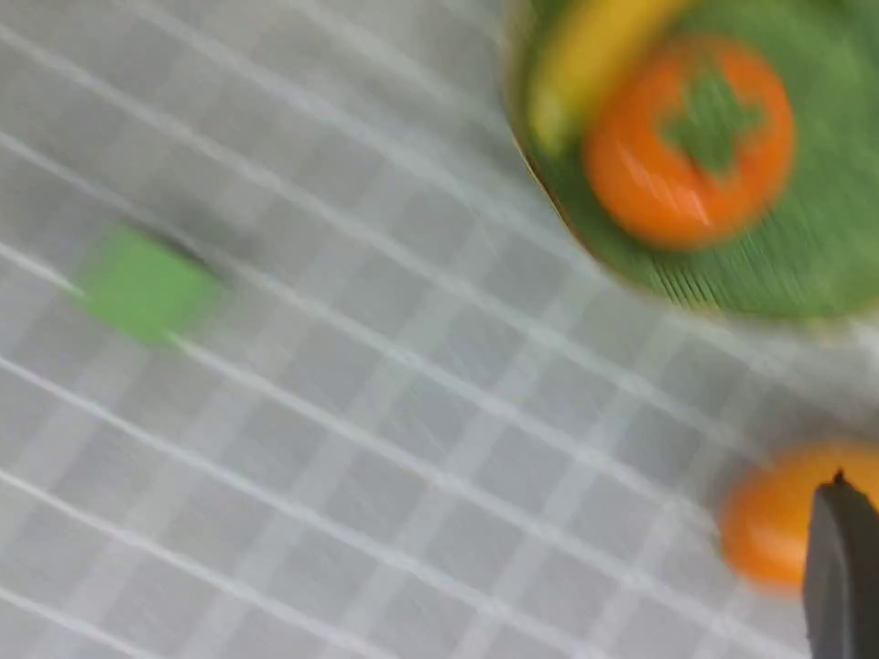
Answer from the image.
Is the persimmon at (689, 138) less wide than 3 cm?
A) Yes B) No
B) No
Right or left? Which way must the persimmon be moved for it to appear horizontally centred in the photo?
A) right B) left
B) left
